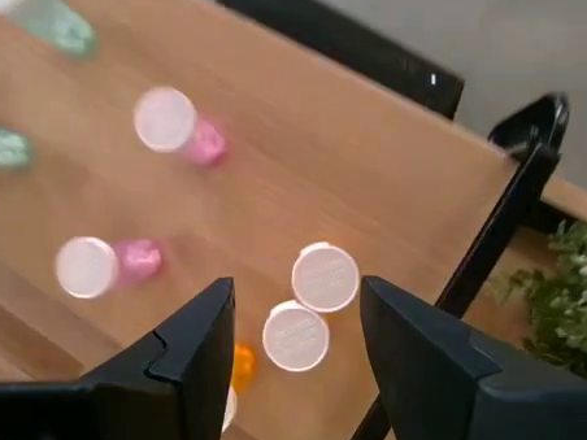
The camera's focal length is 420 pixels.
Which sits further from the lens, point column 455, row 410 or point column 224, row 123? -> Point column 224, row 123
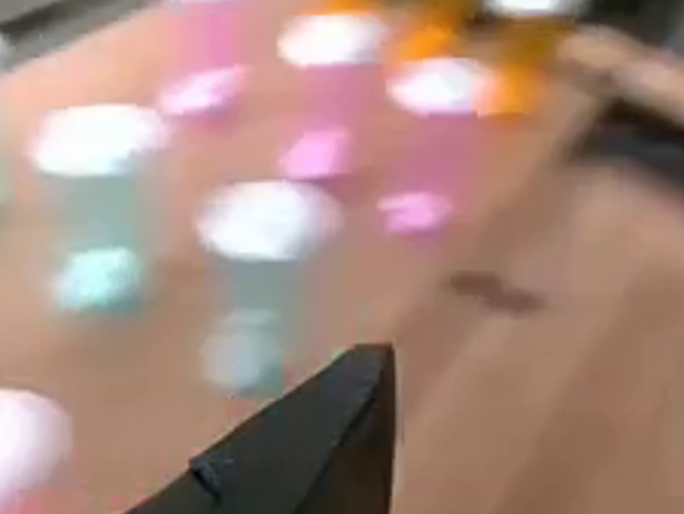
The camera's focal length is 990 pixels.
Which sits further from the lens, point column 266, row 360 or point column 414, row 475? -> Point column 414, row 475
